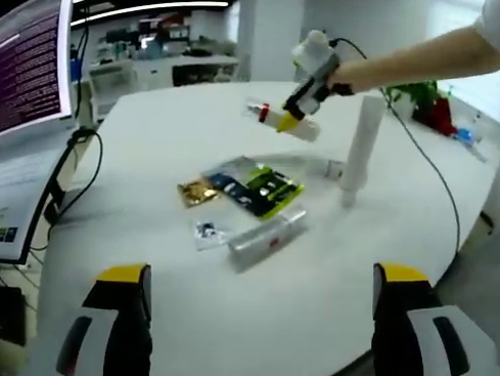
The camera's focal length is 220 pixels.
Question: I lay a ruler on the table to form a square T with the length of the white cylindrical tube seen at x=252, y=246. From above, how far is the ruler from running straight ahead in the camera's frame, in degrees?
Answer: 37

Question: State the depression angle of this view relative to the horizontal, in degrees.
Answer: 39

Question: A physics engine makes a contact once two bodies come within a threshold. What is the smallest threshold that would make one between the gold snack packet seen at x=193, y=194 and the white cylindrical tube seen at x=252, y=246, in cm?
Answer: 11.0

